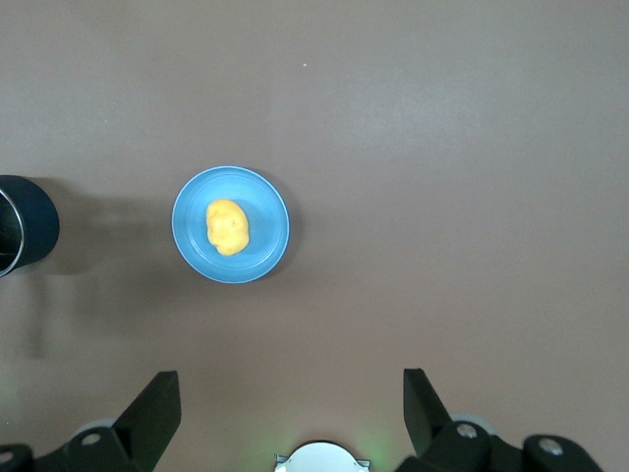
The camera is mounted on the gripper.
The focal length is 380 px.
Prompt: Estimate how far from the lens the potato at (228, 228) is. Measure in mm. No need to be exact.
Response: 596

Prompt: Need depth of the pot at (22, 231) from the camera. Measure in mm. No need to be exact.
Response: 580

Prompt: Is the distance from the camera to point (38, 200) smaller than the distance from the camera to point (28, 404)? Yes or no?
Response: Yes

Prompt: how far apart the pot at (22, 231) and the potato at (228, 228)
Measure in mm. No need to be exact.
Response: 316

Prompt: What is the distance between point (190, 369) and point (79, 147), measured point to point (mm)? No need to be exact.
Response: 440

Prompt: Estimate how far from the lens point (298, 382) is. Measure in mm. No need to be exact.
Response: 701

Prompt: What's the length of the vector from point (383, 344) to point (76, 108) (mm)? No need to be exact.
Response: 662

